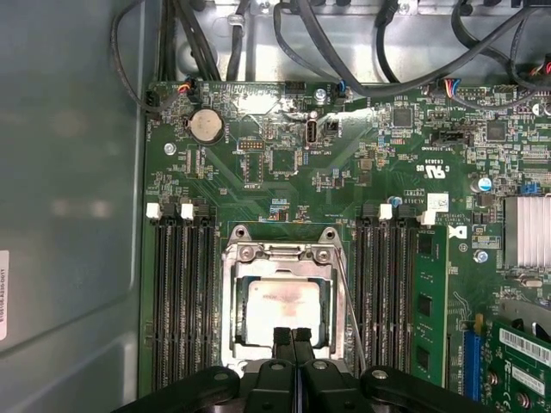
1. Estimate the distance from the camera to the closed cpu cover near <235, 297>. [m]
0.209
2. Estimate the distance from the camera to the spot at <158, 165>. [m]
0.217
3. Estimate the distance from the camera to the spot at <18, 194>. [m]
0.118
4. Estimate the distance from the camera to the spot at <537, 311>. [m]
0.160
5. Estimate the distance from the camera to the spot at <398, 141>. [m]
0.213
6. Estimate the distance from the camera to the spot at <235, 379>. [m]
0.105
